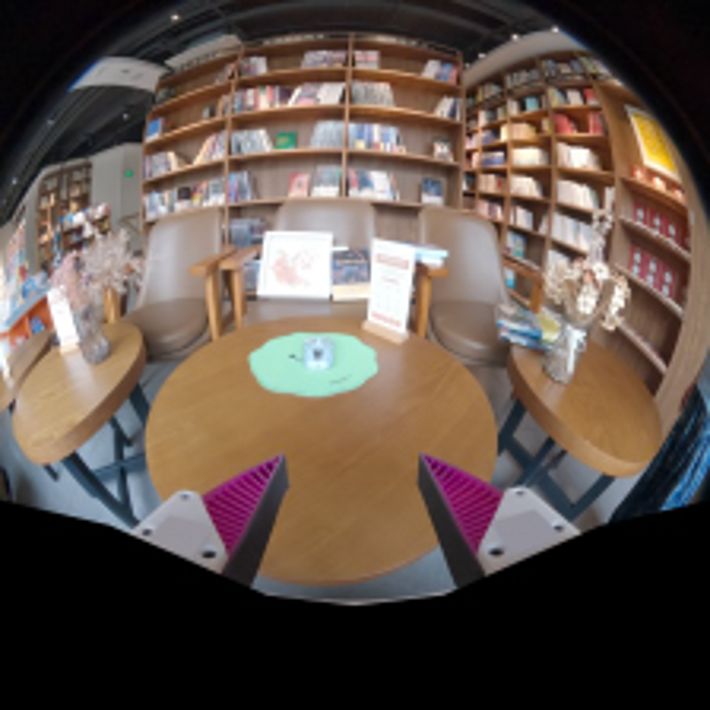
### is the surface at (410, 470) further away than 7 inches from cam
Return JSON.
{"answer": true}

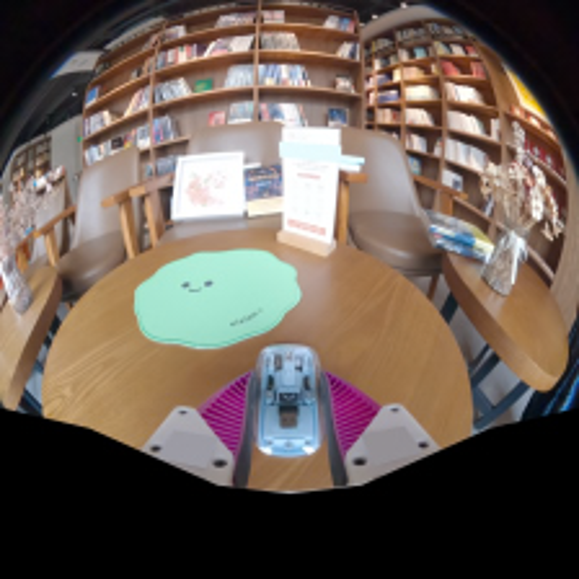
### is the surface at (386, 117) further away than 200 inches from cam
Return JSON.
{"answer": false}

